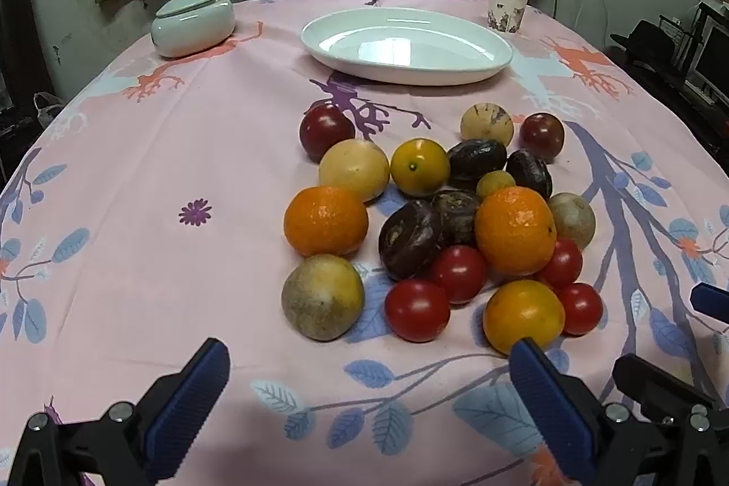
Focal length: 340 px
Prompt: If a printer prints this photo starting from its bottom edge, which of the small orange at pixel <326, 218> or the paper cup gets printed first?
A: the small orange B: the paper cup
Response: A: the small orange

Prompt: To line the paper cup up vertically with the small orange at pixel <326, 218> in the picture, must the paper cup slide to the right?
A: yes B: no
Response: B: no

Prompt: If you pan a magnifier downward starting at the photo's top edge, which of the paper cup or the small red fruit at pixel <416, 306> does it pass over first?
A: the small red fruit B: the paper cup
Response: B: the paper cup

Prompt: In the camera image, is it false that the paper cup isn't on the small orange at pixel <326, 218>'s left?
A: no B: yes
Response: A: no

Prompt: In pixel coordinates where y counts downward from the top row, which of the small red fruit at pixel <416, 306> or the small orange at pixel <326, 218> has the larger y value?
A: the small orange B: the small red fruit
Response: B: the small red fruit

